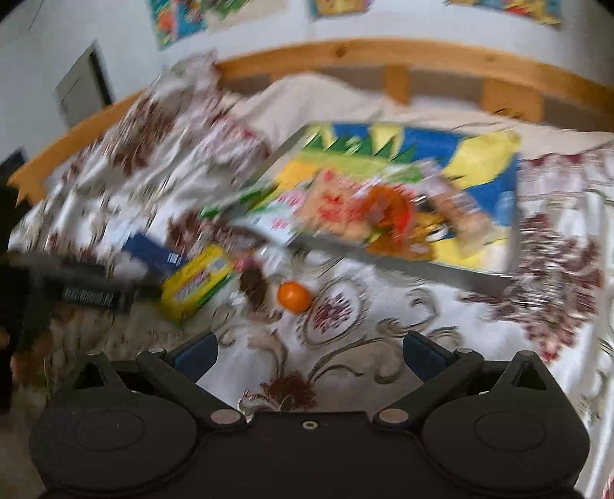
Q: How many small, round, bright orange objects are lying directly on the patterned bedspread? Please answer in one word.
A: One
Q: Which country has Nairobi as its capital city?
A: Nairobi is the capital city of Kenya.
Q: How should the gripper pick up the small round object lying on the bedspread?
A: It should close its jaws gently around both sides of the object so that it neither rolls away nor is crushed.
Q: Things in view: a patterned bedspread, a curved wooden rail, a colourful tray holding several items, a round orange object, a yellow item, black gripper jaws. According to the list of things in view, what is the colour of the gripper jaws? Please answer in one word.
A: Black
Q: At what distance from the camera does the brown wrapper at 253,286 appear in centimeters?
A: 30.4 centimetres
